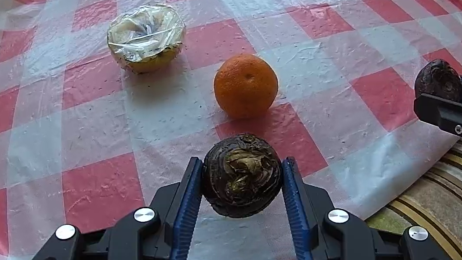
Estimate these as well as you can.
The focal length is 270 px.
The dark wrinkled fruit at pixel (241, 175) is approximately 0.036m in width.
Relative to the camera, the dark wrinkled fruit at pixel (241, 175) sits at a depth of 0.108m.
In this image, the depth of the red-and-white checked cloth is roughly 0.165m.
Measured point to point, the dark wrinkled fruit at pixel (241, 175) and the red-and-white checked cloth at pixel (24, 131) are 0.189m apart.
